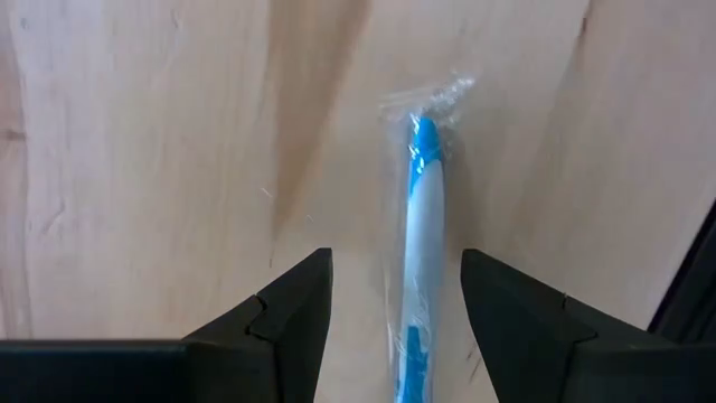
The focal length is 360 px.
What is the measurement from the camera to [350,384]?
5.30 inches

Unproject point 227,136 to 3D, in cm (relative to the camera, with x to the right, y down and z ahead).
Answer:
(-4.1, -2.1, 11.2)

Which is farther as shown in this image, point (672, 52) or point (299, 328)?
point (672, 52)

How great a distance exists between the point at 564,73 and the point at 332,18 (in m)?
0.07

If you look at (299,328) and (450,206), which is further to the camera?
(450,206)

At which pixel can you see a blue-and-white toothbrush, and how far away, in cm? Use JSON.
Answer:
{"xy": [423, 224], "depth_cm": 10.7}

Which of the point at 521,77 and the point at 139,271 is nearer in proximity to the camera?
the point at 521,77

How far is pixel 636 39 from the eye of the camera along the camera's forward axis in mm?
96

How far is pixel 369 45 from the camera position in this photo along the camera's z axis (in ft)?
0.33

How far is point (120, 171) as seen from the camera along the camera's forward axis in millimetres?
119

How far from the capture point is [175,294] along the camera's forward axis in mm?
130

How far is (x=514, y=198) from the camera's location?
11.0 cm

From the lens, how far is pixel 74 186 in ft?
0.40

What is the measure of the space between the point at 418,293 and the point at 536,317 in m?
0.05

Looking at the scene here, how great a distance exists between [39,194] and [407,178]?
0.13 metres

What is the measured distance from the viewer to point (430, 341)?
0.376 feet

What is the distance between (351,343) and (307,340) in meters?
0.06

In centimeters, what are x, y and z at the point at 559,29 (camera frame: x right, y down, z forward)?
(5.4, -4.7, 9.7)
